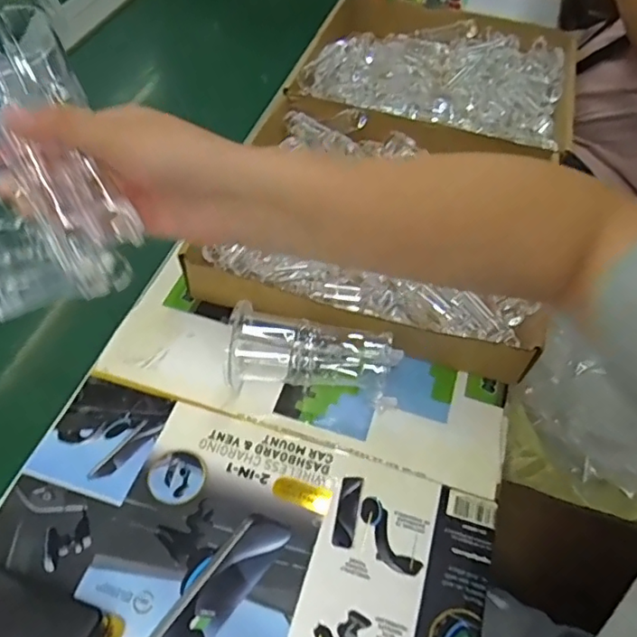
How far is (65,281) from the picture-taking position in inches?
12.87

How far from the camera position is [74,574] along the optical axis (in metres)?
0.374

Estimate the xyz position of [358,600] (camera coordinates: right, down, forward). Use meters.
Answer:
(0.026, 0.186, 0.374)

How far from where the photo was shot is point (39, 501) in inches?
15.84

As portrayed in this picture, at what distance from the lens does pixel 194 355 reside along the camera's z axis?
485 mm

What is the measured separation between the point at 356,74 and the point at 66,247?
490mm

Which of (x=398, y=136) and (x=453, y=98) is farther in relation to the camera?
(x=453, y=98)

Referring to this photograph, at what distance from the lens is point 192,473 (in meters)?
0.422

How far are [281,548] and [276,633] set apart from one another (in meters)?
0.052

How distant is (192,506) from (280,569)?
0.077 metres

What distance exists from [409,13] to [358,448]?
0.637 m

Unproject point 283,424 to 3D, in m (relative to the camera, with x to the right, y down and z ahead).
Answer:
(-0.028, 0.083, 0.449)

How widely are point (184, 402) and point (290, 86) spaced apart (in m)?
0.386

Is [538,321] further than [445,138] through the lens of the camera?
No

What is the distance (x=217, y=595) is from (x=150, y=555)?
0.176ft

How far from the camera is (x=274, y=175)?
1.006 ft

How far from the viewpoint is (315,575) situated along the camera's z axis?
1.254 ft

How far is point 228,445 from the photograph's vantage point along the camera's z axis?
1.435 feet

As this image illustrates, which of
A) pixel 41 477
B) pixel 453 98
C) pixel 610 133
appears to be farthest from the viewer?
pixel 610 133

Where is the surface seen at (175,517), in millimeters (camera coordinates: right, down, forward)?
(-101, 141, 402)

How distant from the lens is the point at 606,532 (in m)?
0.508

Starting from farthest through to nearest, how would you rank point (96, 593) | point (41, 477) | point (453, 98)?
1. point (453, 98)
2. point (41, 477)
3. point (96, 593)
